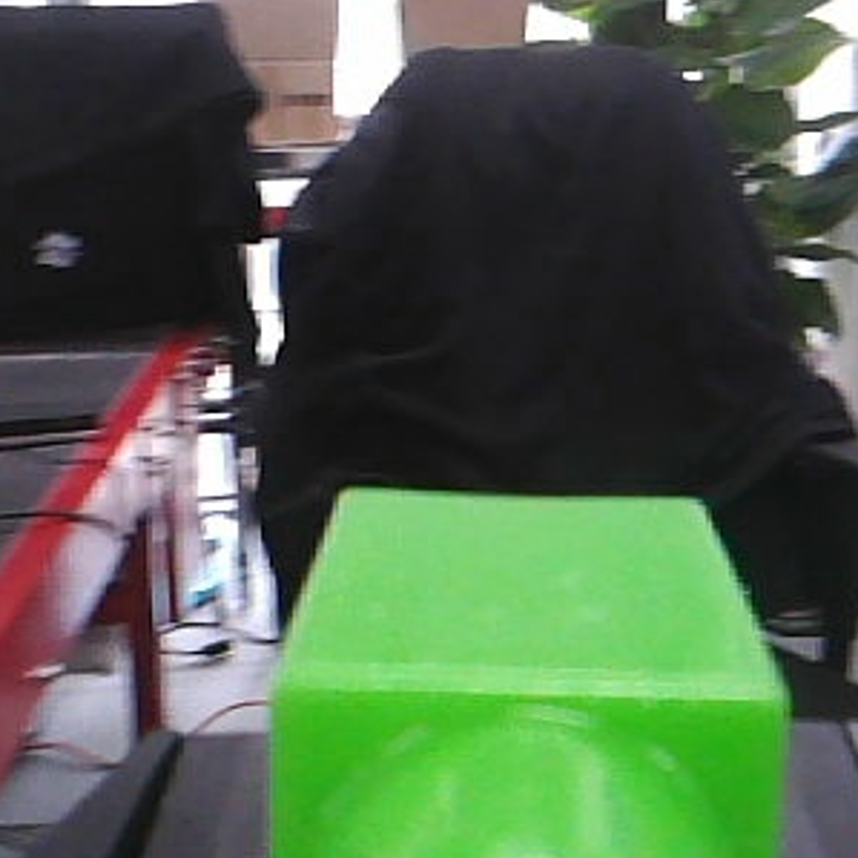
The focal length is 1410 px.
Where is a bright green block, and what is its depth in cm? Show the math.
Pixel: (526, 621)
Edges: (269, 827), (780, 831)
Size in pixels = sqrt((780 - 269)**2 + (831 - 827)**2) = 511 px
True size ~ 3.1 cm
Depth = focal length * true size / size in pixels = 1410 * 3.1 / 511 = 8.6 cm
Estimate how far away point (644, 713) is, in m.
0.087
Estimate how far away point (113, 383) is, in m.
1.625
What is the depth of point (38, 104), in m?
1.994
